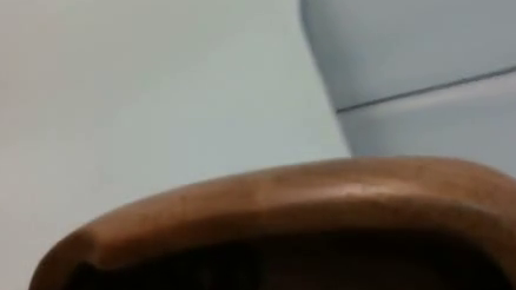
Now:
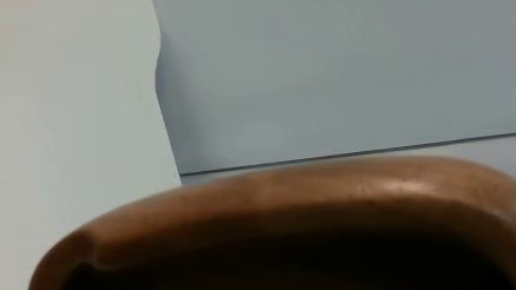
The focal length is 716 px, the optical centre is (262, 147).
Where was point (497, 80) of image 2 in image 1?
out of view
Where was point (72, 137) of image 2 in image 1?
[215, 81]
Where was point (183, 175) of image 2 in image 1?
[338, 109]
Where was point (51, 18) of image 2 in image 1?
out of view
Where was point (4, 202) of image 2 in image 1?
[156, 152]
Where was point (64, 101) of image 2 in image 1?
[203, 46]
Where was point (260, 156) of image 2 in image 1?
[414, 80]
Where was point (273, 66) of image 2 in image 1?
out of view
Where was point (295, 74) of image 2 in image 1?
out of view
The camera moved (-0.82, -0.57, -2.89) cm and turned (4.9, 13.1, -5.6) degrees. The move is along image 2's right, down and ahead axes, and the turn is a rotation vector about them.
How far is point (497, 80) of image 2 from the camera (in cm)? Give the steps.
In image 1: out of view, so can't triangulate
Estimated depth ≈ 52.3 cm
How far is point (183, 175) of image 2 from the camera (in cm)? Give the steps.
In image 1: (338, 109)
Lens distortion: small
With the camera's turn undone = (338, 109) rotated by (-4.9, -13.1, 5.6) degrees = (174, 170)
Parallax in x = 174 − 183 = -9 px, too small to triangulate
Estimated depth ≈ 66.0 cm
